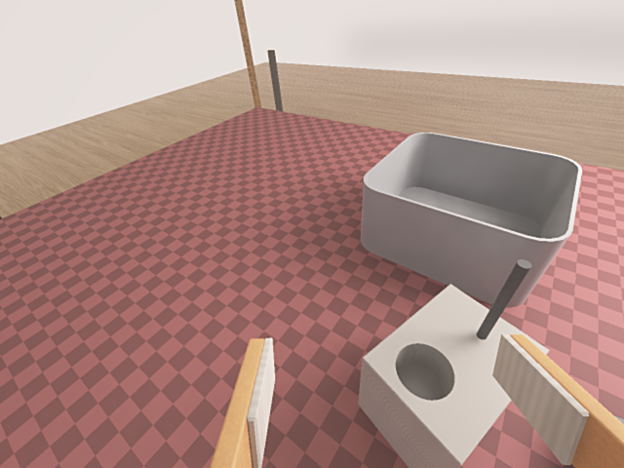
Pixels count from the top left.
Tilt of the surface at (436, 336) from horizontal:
0 degrees
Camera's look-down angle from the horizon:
41 degrees
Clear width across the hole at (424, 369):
3.2 centimetres
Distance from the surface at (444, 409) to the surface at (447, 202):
31.6 centimetres
